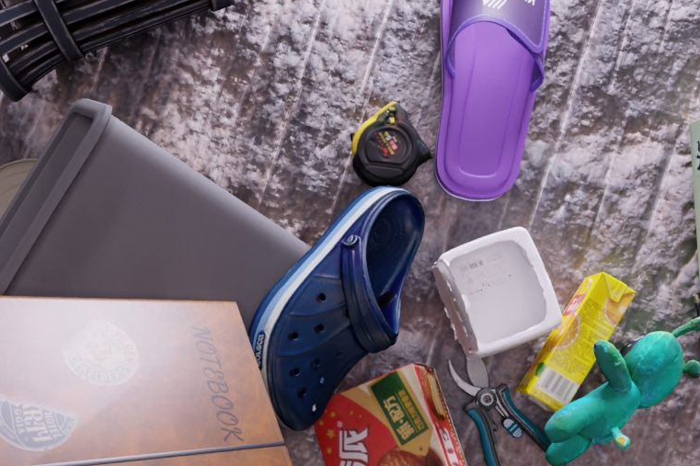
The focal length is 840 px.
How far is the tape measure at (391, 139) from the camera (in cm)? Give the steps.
Opposite edges: (355, 173), (415, 128)
Actual size parallel to the image plane ≈ 7.2 cm
Apparent size = √((415 - 355)² + (173 - 128)²) = 75 px
Distance from the camera = focal length · actual size / apparent size = 840 · 7.2 / 75 = 80.6 cm
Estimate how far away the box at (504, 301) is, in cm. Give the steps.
Opposite edges: (475, 239), (518, 346)
Actual size parallel to the image plane ≈ 10.4 cm
Apparent size = √((518 - 475)² + (346 - 239)²) = 115 px
Distance from the camera = focal length · actual size / apparent size = 840 · 10.4 / 115 = 76.0 cm
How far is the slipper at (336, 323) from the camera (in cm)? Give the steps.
Opposite edges: (424, 213), (266, 386)
Actual size parallel to the image plane ≈ 20.8 cm
Apparent size = √((424 - 266)² + (386 - 213)²) = 234 px
Distance from the camera = focal length · actual size / apparent size = 840 · 20.8 / 234 = 74.7 cm
